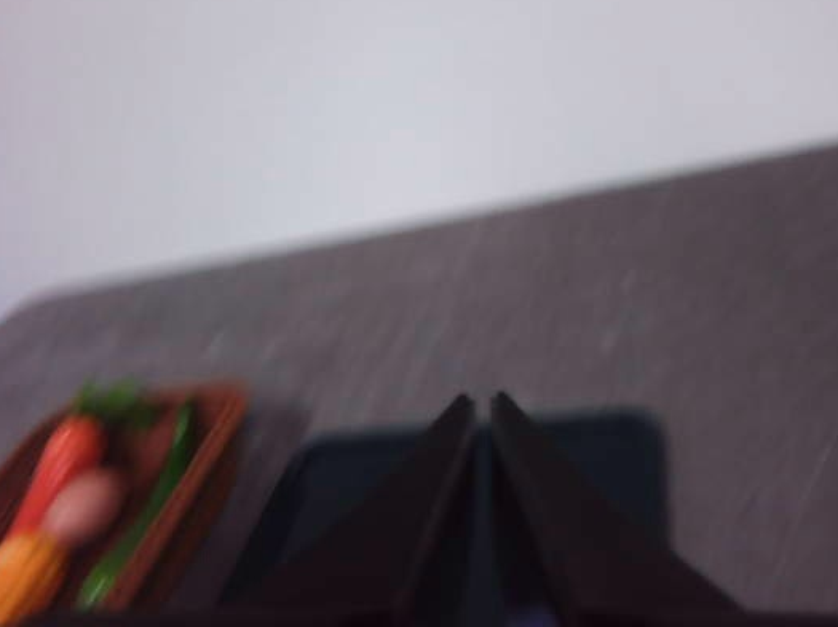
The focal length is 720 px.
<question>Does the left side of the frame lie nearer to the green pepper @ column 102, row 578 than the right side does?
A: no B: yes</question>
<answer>B</answer>
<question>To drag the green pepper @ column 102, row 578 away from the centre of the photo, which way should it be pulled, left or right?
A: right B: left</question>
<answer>B</answer>
